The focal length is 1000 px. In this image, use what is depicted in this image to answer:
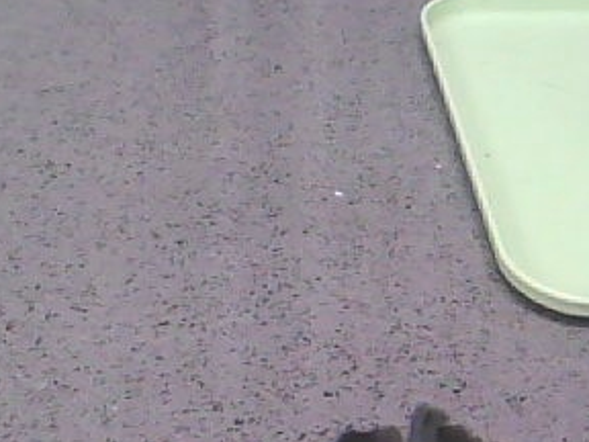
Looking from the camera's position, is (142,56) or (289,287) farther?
(142,56)

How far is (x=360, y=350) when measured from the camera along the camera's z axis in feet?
1.17

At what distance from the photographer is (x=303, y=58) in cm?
53.0

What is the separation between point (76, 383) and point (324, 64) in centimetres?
24.1

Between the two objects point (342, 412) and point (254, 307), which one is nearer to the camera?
point (342, 412)

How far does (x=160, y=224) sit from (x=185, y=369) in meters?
0.09

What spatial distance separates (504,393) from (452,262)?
0.07 m

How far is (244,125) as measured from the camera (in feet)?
1.56

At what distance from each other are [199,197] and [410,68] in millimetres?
153

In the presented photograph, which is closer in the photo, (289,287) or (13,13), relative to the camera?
(289,287)

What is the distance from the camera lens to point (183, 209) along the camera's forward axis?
1.393 feet

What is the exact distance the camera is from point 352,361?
351 mm

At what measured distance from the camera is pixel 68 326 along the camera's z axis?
14.51 inches

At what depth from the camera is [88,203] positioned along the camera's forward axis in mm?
427

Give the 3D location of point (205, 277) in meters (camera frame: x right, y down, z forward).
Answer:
(-0.034, 0.022, 0.390)

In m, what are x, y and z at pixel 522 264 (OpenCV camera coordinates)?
(0.090, 0.017, 0.391)

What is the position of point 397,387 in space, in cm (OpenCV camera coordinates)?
(3.5, 5.7, 34.1)

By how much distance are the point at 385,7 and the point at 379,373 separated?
29.3 cm

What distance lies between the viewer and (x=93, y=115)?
483mm

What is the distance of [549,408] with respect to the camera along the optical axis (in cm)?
33.2

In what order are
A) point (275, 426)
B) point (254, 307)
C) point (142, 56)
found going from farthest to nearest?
point (142, 56) > point (254, 307) > point (275, 426)

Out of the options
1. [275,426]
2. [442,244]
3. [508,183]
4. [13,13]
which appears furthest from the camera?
[13,13]

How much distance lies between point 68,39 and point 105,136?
9.6 cm
